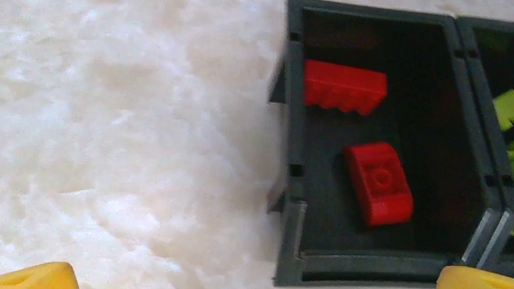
To move the lime green lego seen at (511, 107) farther from the middle of the picture, which way would it have to go, right or left?
(A) left (B) right

B

Does the right side of the frame lie nearer to the black bin seen at (428, 118) than the left side does?
(A) no (B) yes

B

